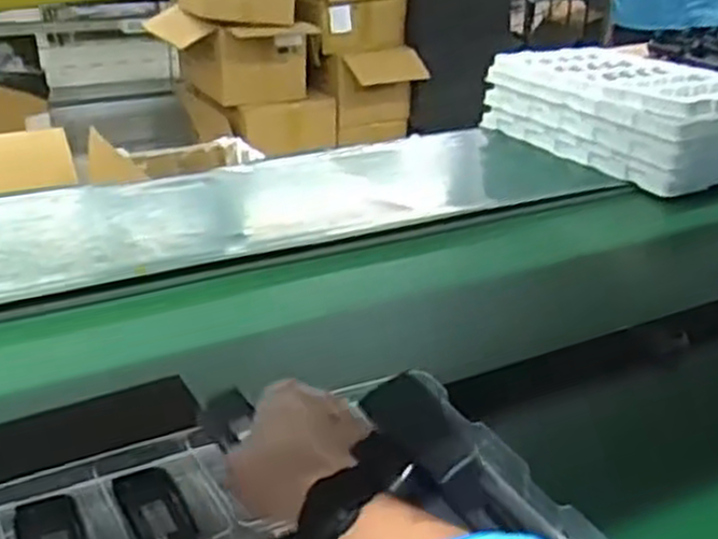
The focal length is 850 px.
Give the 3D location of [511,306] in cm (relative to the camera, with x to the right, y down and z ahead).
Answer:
(21.0, 5.3, 116.4)

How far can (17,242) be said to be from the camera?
1.014 metres

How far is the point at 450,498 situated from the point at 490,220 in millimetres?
638

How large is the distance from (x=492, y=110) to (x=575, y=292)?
464 millimetres

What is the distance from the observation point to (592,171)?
1.411m

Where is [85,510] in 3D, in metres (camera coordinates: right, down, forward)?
(-0.165, 0.147, 0.503)

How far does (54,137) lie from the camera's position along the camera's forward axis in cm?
165.5

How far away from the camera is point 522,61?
150.4 cm

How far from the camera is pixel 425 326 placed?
1.113 metres

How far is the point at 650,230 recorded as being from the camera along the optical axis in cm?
126.2

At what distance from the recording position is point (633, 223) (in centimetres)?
125.5

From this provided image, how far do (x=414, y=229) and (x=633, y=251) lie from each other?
0.359m

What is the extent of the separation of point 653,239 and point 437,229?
1.200 ft

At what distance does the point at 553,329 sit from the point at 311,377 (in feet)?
1.208

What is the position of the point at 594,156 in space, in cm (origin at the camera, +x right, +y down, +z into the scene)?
(37.7, -17.6, 138.0)

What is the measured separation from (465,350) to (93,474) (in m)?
0.694

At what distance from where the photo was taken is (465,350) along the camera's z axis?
1140mm

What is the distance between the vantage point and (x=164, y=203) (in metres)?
1.137
